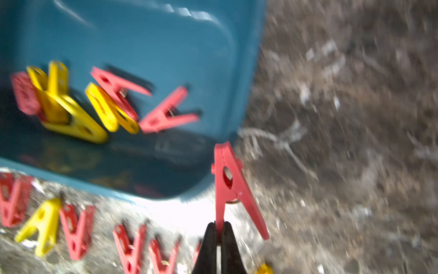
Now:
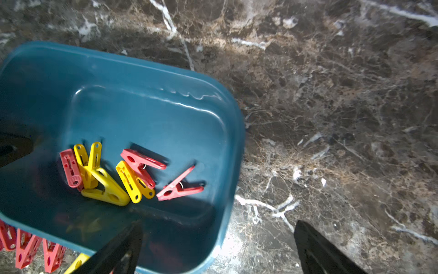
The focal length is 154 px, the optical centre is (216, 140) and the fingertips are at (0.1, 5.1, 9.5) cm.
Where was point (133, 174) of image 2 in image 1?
[108, 99]
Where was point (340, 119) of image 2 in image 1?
[360, 22]
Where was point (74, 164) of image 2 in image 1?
[29, 88]
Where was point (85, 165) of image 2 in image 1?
[46, 89]
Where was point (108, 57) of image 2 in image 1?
out of view
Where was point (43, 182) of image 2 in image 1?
out of view
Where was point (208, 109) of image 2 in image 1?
[211, 16]
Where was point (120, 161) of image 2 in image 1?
[90, 82]
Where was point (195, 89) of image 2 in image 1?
out of view
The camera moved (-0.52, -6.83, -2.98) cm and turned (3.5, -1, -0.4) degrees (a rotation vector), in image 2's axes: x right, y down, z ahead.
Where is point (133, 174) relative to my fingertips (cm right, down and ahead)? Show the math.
In image 1: (108, 99)
Lens distortion: small
Without the rotation = (108, 99) rotated by (-3.5, 1, 0.4) degrees = (114, 109)
Parallax in y = 109 - 174 = -65 px
Pixels from centre = 109 - 140 = -31 px
Depth = (focal length · move down - pixels from centre · move ahead) / parallax = (154 · (-6.83) - (-31) · (-2.98)) / (-65) = (-1051.82 - 92.38) / (-65) = -1144.2 / (-65) = 17.6 cm
Right of the camera ≈ -9.6 cm
Down from the camera ≈ 3.6 cm
Offset = (right, down, depth) - fingertips = (-9.6, 3.6, 17.6) - (0.1, 5.1, 9.5) = (-9.7, -1.5, 8.1) cm
Between the fingers? no
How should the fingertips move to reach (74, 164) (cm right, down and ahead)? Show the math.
In image 1: (29, 88)
Lens distortion: small
Without the rotation = (29, 88) rotated by (-3.5, 1, 0.4) degrees = (39, 98)
Parallax in y = 98 - 164 = -66 px
Pixels from centre = 98 - 140 = -42 px
Depth = (focal length · move down - pixels from centre · move ahead) / parallax = (154 · (-6.83) - (-42) · (-2.98)) / (-66) = (-1051.82 - 125.16) / (-66) = -1176.98 / (-66) = 17.8 cm
Right of the camera ≈ -16.5 cm
Down from the camera ≈ 2.6 cm
Offset = (right, down, depth) - fingertips = (-16.5, 2.6, 17.8) - (0.1, 5.1, 9.5) = (-16.6, -2.5, 8.3) cm
Between the fingers? no
